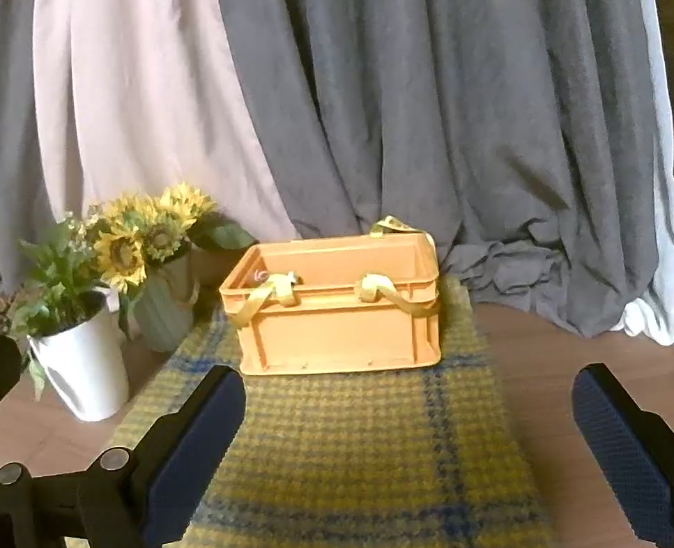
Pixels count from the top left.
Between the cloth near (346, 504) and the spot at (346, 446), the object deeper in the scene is the spot at (346, 446).
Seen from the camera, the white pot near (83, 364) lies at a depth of 49.9 centimetres.
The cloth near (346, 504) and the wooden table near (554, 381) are 32.2 centimetres apart.
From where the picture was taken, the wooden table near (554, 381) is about 51.3 centimetres away.
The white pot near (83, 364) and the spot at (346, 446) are 36.1 centimetres apart.
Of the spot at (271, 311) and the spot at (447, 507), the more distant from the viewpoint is the spot at (271, 311).
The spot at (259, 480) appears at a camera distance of 42.9 centimetres.
